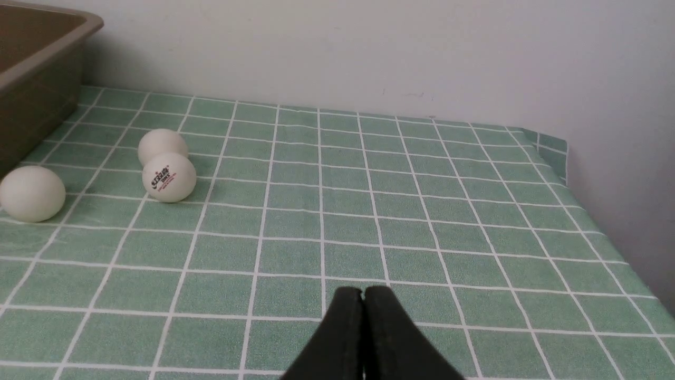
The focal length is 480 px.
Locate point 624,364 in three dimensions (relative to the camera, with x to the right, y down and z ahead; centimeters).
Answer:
(17.9, 10.8, 31.1)

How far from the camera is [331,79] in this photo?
1.811 feet

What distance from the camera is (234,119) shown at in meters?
0.521

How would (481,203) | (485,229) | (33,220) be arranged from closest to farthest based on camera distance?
(33,220)
(485,229)
(481,203)

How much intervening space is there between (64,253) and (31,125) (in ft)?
0.468

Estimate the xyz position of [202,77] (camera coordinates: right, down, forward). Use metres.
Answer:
(-0.164, -0.137, 0.543)

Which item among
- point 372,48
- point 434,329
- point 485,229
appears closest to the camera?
point 434,329

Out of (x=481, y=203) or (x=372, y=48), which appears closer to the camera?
(x=481, y=203)

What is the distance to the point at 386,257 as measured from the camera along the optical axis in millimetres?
365

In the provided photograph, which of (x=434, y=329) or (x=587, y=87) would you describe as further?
(x=587, y=87)

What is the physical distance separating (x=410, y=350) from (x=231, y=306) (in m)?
0.240

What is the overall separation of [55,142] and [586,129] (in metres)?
0.591

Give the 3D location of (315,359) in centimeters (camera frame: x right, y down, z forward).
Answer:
(-0.6, 2.7, 8.2)

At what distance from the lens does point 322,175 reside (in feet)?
1.475

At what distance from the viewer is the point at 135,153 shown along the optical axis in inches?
17.23

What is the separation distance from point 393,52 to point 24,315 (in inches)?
16.58

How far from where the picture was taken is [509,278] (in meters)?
0.365

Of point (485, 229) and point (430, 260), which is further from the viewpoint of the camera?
point (485, 229)

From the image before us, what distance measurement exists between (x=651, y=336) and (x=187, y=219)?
34.7cm

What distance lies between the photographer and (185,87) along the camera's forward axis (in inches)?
21.60

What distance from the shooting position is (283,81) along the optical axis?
1.805 ft

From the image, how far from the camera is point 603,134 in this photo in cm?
61.1

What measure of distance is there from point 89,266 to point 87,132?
0.630 feet
